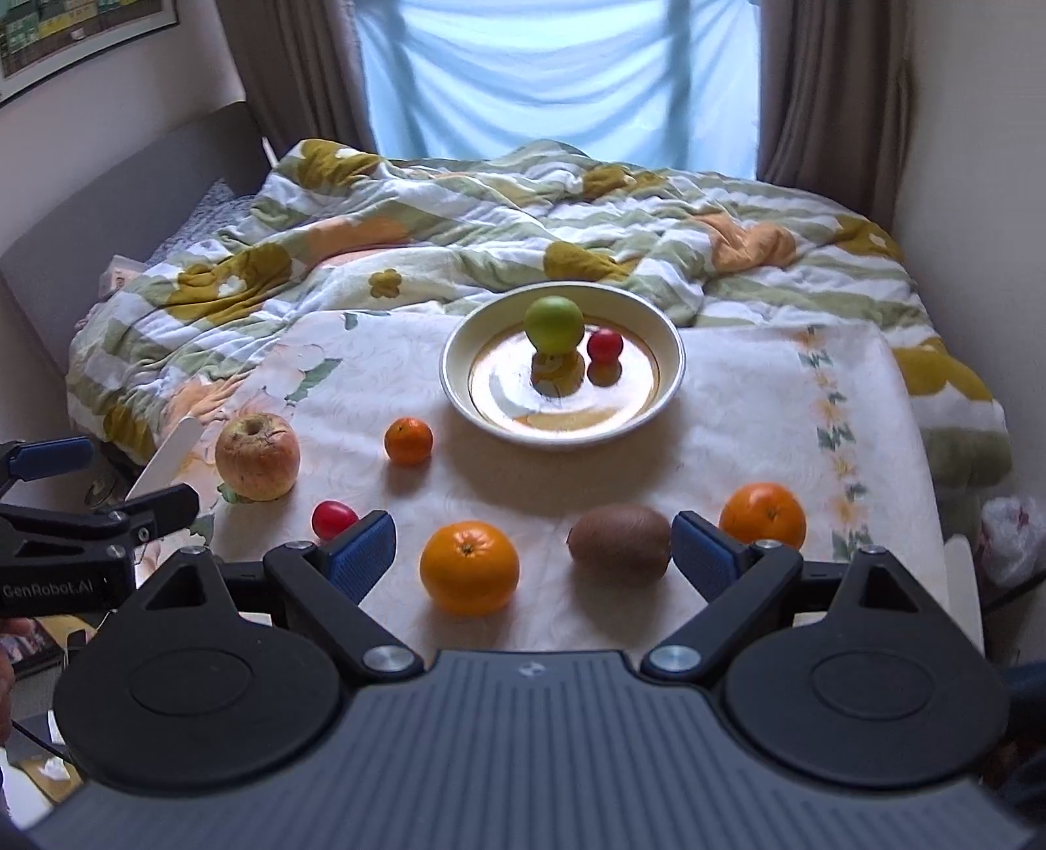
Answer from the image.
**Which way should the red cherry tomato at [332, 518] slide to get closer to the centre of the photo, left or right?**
right

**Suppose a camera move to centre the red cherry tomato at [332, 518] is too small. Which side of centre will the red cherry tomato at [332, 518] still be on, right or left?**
left

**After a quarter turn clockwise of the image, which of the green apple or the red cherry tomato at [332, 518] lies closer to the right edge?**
the green apple

